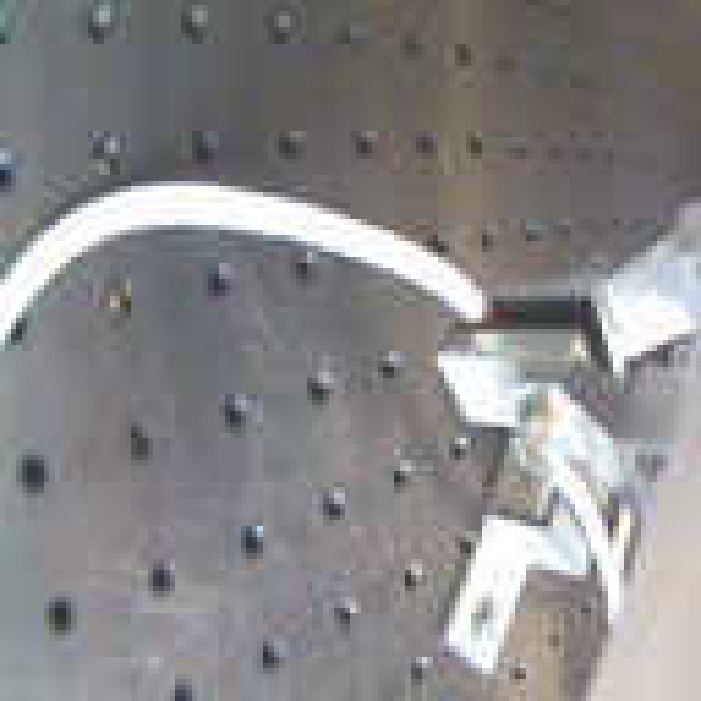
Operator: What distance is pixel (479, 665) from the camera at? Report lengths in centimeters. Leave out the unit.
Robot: 19.3
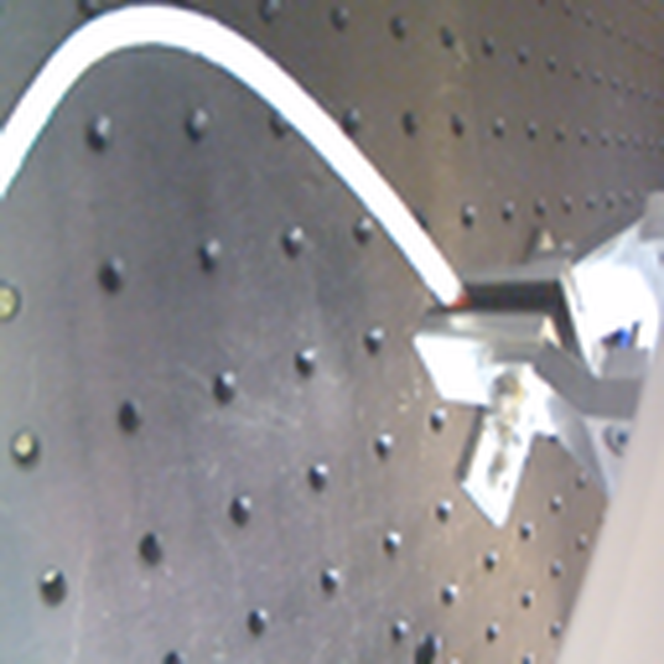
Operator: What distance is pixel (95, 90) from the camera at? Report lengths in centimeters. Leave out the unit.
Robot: 11.6
